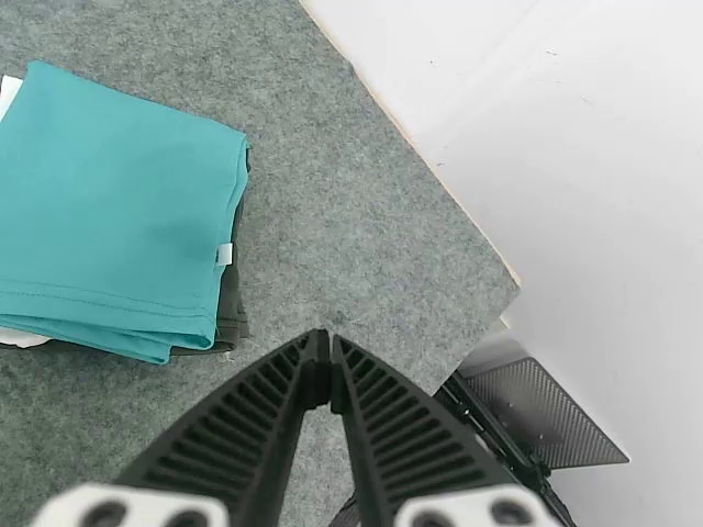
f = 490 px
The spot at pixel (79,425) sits 0.298 m from the camera.
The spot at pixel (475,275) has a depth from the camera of 0.498 m.
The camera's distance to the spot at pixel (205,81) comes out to 0.429 m.
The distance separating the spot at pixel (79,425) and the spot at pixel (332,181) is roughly 0.273 m.
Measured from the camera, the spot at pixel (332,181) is 0.456 m away.
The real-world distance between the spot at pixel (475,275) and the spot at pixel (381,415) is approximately 0.415 m.
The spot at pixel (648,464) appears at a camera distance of 0.957 m.
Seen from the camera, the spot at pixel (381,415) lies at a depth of 0.099 m.
